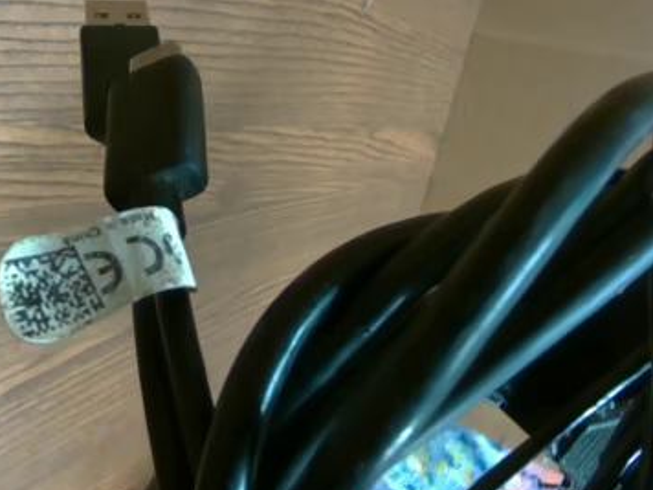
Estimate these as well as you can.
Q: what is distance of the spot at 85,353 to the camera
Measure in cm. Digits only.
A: 43.0
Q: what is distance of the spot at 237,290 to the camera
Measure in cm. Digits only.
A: 59.3
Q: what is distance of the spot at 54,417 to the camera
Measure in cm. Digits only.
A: 42.3
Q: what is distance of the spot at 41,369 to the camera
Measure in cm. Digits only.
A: 39.6
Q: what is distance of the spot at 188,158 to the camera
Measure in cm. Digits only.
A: 9.4
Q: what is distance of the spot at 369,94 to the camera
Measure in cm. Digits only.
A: 70.0
